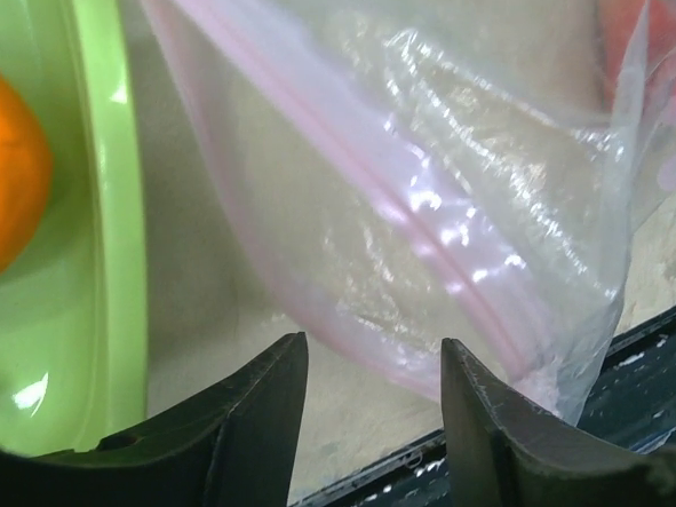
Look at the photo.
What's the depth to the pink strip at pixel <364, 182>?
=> 0.210 meters
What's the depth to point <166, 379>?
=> 0.205 meters
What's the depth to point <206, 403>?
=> 0.095 meters
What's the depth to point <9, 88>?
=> 0.140 meters
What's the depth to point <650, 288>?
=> 0.269 meters
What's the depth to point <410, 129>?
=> 0.212 meters
